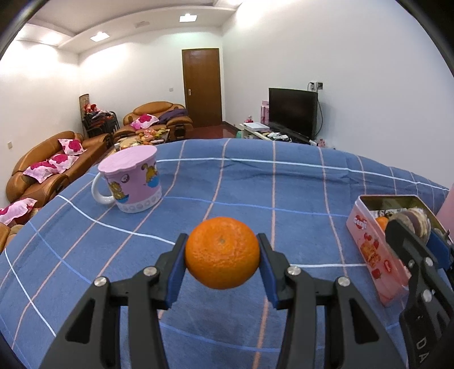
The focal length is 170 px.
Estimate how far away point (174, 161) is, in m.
0.33
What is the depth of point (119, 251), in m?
0.18
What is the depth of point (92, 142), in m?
2.43
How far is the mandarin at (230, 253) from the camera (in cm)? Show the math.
Physical size ~ 4.3 cm
Endpoints: (184, 253), (259, 253)
Size in the image = 259 - 184 = 75 px
Distance from the camera = focal length * physical size / size in the image = 170 * 4.3 / 75 = 9.7 cm
